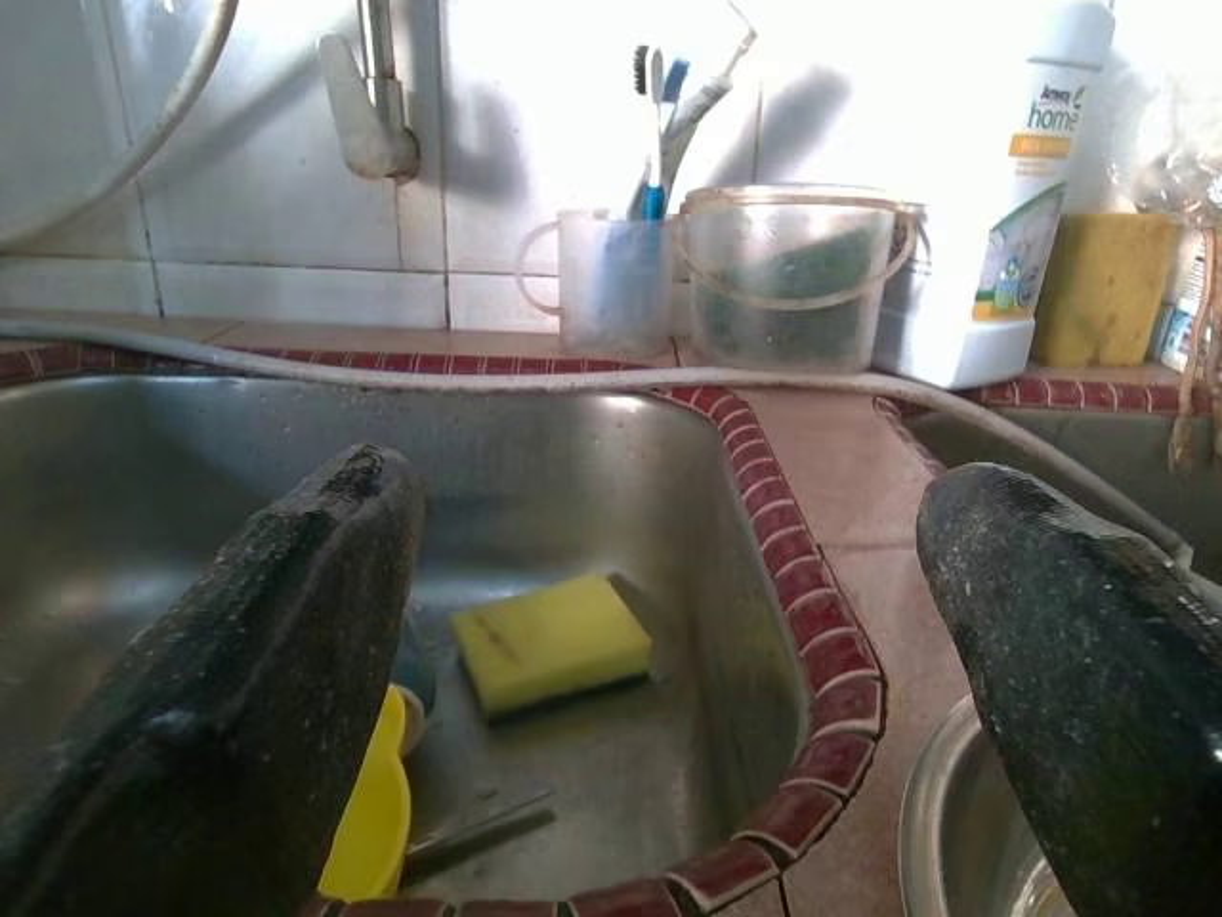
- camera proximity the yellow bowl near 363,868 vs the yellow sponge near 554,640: yellow bowl
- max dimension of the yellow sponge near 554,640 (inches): 4
